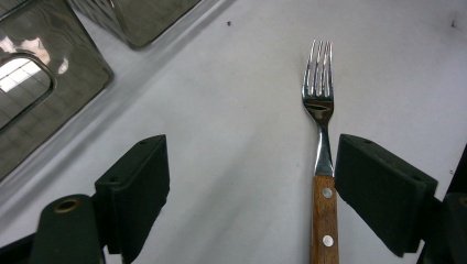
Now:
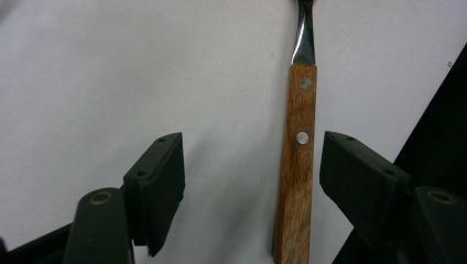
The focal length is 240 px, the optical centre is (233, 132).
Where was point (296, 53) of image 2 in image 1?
[317, 165]
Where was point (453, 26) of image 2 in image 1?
[447, 140]
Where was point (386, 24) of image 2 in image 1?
[390, 138]
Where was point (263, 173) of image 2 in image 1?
out of view
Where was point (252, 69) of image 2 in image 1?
[282, 177]
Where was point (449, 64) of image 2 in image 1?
[451, 172]
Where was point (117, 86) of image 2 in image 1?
[174, 190]
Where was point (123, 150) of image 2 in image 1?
[176, 246]
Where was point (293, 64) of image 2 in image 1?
[315, 175]
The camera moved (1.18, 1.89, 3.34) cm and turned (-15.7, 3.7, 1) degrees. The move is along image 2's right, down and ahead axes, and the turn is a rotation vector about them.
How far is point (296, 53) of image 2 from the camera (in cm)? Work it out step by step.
In image 1: (317, 165)
Lens distortion: small
Corrected for the turn = (317, 165) rotated by (15.7, -3.7, -1) degrees = (300, 97)
Shift in y = 97 - 53 = 44 px
Pixels from centre = 97 - 132 = -35 px
Depth = (focal length * move down - pixels from centre * move ahead) / shift = (240 * 1.89 - (-35) * 3.34) / 44 = (453.6 - (-116.9)) / 44 = 570.5 / 44 = 13.0 cm
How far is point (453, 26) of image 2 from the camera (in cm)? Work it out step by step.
In image 1: (447, 140)
Lens distortion: small
Corrected for the turn = (447, 140) rotated by (15.7, -3.7, -1) degrees = (426, 71)
Shift in y = 71 - 26 = 45 px
Pixels from centre = 71 - 132 = -61 px
Depth = (focal length * move down - pixels from centre * move ahead) / shift = (240 * 1.89 - (-61) * 3.34) / 45 = (453.6 - (-203.74)) / 45 = 657.34 / 45 = 14.6 cm
